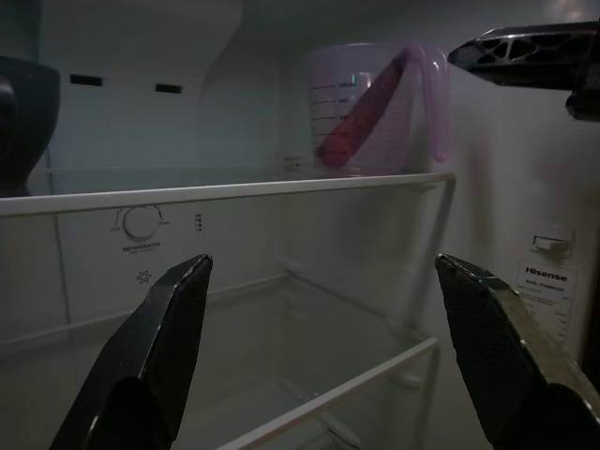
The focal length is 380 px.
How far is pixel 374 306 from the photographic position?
459 mm

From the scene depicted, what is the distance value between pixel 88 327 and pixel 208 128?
0.921 ft

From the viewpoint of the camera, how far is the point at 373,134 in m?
0.332

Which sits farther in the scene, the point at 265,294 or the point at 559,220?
the point at 265,294

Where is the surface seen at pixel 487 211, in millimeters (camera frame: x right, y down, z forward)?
(165, -12, 340)

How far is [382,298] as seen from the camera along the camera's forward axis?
44.8cm

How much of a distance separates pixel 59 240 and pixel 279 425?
1.030 feet

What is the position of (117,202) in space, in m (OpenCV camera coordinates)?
(-0.087, -0.011, 0.179)

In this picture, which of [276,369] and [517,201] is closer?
[517,201]

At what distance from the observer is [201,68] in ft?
1.483

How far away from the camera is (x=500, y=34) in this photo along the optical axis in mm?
213

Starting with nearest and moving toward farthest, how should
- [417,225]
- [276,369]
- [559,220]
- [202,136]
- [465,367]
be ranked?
1. [465,367]
2. [559,220]
3. [417,225]
4. [202,136]
5. [276,369]

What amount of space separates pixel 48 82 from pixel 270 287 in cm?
43.2

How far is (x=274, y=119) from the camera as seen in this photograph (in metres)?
0.560

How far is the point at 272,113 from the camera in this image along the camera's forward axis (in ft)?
1.825

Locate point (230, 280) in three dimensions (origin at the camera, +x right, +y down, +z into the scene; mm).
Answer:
(-104, 80, 547)

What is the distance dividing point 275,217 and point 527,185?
1.151 feet

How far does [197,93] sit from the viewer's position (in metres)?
0.477

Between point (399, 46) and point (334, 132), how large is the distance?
8.6 cm

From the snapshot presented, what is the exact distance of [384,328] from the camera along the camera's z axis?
449 mm

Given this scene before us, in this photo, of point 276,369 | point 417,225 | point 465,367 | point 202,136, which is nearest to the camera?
point 465,367

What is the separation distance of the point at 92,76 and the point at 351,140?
284 mm

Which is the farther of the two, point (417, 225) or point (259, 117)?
point (259, 117)
